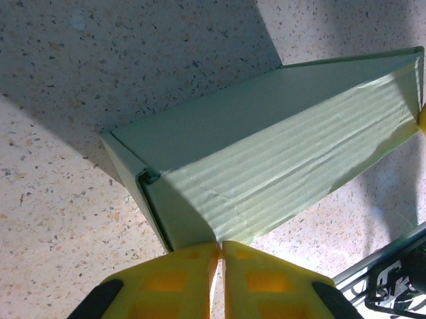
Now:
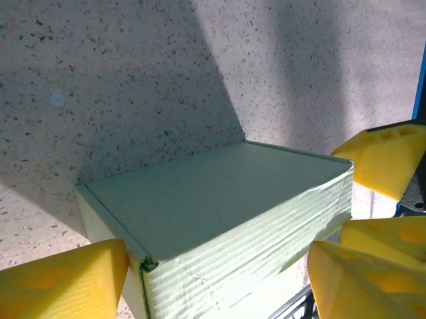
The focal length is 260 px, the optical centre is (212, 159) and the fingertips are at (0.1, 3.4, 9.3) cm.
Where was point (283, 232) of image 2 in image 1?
[328, 143]
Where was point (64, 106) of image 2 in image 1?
[85, 29]
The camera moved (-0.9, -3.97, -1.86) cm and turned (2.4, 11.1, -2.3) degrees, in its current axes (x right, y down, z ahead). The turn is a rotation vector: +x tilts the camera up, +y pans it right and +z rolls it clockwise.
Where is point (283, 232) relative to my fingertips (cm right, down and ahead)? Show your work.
Match in image 1: (328, 143)
Lens distortion: small
Corrected for the turn = (328, 143) rotated by (-2.4, -11.1, 2.3) degrees = (272, 158)
Disparity in y = 158 − 232 = -74 px
Pixels from centre = 158 − 159 = -1 px
Depth = (focal length × move down − pixels from centre × move ahead) / disparity = (260 × (-3.97) − (-1) × (-1.86)) / (-74) = (-1032.2 − 1.86) / (-74) = -1034.06 / (-74) = 14.0 cm
Right of the camera = (x − centre x) × depth / focal length = (283 − 212) × 14.0 / 260 = 3.8 cm
Down from the camera = (y − centre y) × depth / focal length = (232 − 159) × 14.0 / 260 = 3.9 cm
From the fingertips = (right, down, depth) − fingertips = (3.8, 3.9, 14.0) − (0.1, 3.4, 9.3) = (3.7, 0.5, 4.7) cm
Would the fingertips close on that exact spot? no
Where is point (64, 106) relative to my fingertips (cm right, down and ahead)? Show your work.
Match in image 1: (85, 29)
Lens distortion: small
Corrected for the turn = (85, 29) rotated by (-2.4, -11.1, 2.3) degrees = (25, 21)
Disparity in y = 21 − 106 = -85 px
Pixels from centre = 21 − 159 = -138 px
Depth = (focal length × move down − pixels from centre × move ahead) / disparity = (260 × (-3.97) − (-138) × (-1.86)) / (-85) = (-1032.2 − 256.68) / (-85) = -1288.88 / (-85) = 15.2 cm
Right of the camera = (x − centre x) × depth / focal length = (64 − 212) × 15.2 / 260 = -8.7 cm
Down from the camera = (y − centre y) × depth / focal length = (106 − 159) × 15.2 / 260 = -3.1 cm
From the fingertips = (right, down, depth) − fingertips = (-8.7, -3.1, 15.2) − (0.1, 3.4, 9.3) = (-8.8, -6.5, 5.9) cm
Would the fingertips close on that exact spot? no
